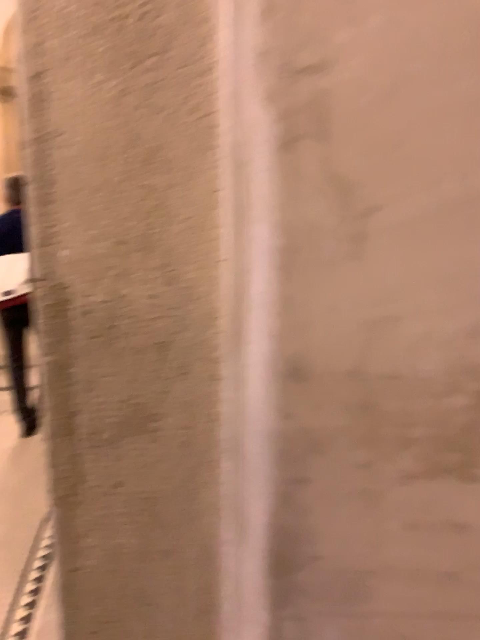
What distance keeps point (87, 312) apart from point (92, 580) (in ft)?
0.85

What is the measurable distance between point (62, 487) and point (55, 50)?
372 millimetres

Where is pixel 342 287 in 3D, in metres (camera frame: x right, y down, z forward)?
(0.07, -0.02, 0.38)

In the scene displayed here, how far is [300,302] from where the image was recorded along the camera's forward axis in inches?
15.4

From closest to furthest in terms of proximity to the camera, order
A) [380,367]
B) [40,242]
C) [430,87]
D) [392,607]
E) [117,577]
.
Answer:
[430,87], [380,367], [392,607], [40,242], [117,577]

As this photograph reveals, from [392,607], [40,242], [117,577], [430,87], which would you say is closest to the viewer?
[430,87]

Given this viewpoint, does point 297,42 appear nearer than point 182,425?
Yes

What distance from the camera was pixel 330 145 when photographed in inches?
14.4

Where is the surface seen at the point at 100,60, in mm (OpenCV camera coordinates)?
(-112, -205, 428)

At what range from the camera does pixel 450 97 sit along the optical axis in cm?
35

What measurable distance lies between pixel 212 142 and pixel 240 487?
0.96ft

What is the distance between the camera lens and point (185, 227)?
0.47m

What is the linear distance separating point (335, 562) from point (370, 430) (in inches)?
4.5

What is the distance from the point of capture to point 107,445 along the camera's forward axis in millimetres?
493

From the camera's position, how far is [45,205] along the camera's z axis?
0.46m

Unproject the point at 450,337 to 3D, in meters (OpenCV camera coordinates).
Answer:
(0.15, 0.01, 0.38)

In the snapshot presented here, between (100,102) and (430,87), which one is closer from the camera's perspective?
(430,87)

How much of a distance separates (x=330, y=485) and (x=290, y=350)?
0.36 ft

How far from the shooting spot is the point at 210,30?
17.2 inches

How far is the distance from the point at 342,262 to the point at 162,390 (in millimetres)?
209

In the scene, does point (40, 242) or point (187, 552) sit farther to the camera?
point (187, 552)

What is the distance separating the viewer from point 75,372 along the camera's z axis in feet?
1.56

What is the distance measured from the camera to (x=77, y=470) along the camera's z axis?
496mm
